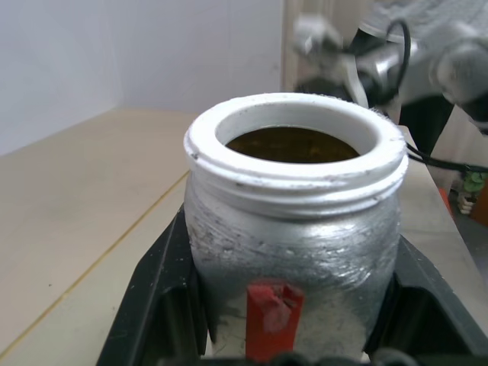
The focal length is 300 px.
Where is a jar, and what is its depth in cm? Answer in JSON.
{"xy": [314, 226], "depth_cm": 5.2}
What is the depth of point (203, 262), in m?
0.060
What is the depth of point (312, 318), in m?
0.059
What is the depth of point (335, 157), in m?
0.072
